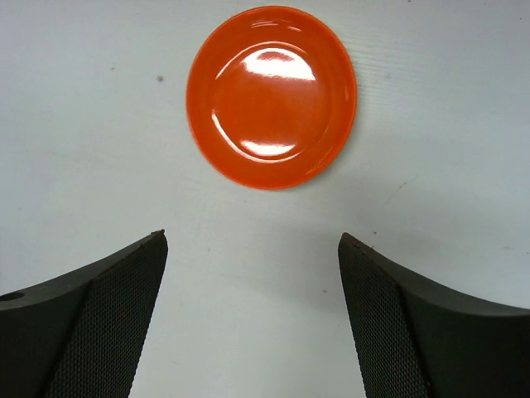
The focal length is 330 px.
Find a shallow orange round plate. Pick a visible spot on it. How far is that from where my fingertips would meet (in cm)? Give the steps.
Where the fingertips would meet: at (251, 240), depth ≈ 14.9 cm
Shallow orange round plate: at (271, 95), depth ≈ 29.1 cm
Ahead = object depth − fingertip depth = 29.1 − 14.9 = 14.2 cm
Right of the fingertips ≈ 1.2 cm
Down from the fingertips ≈ -11.4 cm
Straight-line distance = √(ahead² + right² + down²) = √(14.2² + 1.2² + (-11.4)²) = 18.2 cm
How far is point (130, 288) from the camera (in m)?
0.109
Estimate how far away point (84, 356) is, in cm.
8.3
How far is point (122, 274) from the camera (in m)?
0.104
